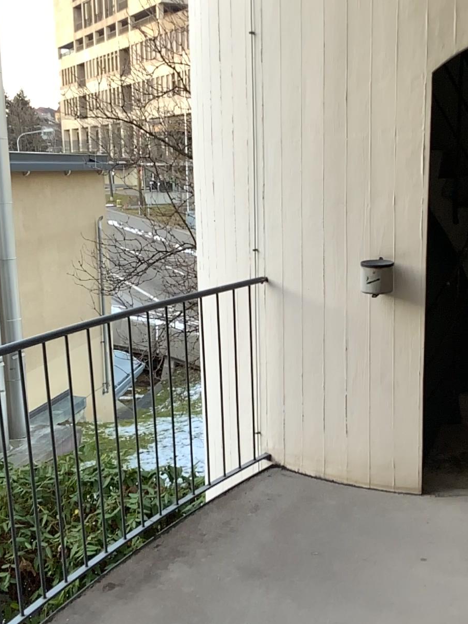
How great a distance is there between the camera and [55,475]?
309cm

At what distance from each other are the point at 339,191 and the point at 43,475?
6.18ft

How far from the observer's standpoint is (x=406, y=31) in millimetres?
3635

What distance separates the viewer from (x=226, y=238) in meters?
4.44

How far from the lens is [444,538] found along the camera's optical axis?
3.51 metres

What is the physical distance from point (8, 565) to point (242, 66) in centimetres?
263

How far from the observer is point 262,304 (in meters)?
4.33

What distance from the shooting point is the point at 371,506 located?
3.85 m

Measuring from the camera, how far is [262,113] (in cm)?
414

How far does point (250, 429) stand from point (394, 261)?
1.37 metres

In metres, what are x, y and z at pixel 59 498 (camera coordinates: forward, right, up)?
(3.12, -0.65, -0.70)

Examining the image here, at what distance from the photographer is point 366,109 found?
3.77 m

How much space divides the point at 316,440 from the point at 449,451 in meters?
0.87

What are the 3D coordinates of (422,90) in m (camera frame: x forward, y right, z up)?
(3.66, 0.84, 0.99)

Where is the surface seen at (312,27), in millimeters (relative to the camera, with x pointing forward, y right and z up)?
(3836, 366, 1321)

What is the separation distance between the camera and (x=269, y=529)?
363 cm
